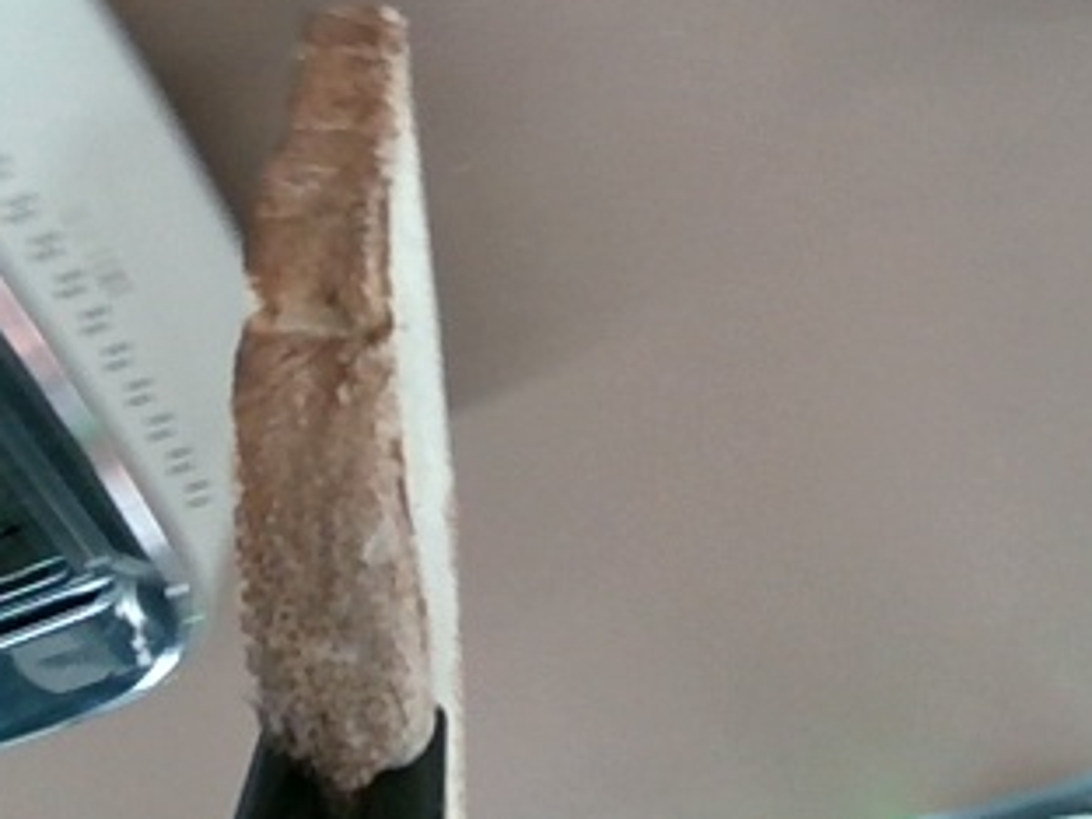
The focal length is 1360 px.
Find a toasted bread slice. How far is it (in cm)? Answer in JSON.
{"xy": [344, 414], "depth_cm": 13.5}
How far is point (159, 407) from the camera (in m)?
0.414
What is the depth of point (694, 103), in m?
0.513
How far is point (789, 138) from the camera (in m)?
0.518
